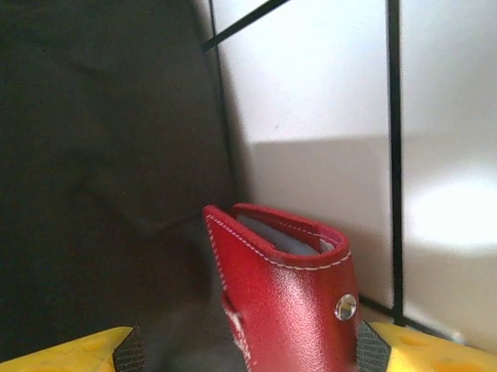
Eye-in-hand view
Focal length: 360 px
the pencil case seen at 292,326 z distance from camera = 0.101 meters
the pencil case seen at 292,326 horizontal side vs hand = right
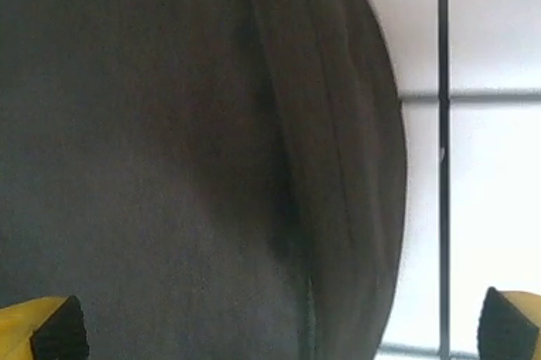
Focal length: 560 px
the backpack seen at 101,128 z distance from camera = 0.180 meters
the backpack seen at 101,128 horizontal side vs hand = left
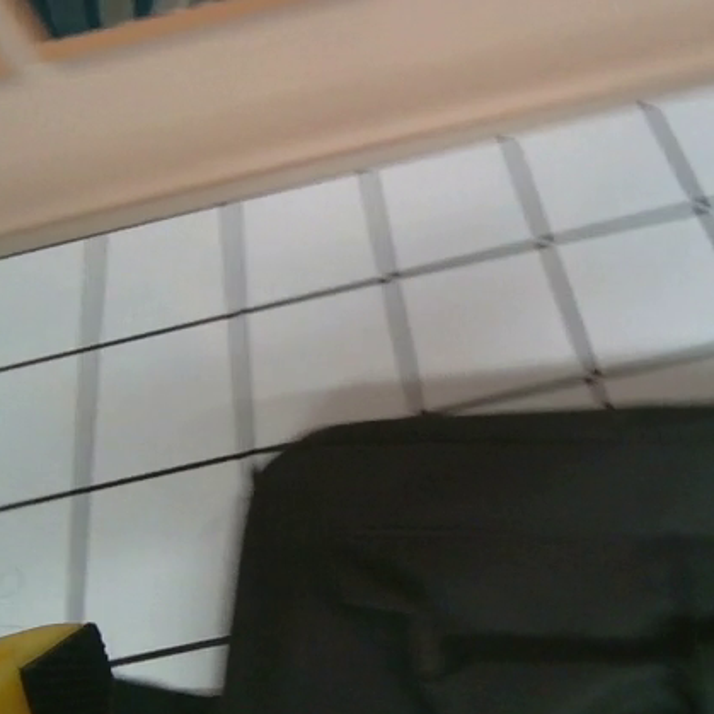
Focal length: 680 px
the thin black strap seen at 154,706 z distance from camera = 0.325 meters
the thin black strap seen at 154,706 horizontal side vs hand = left
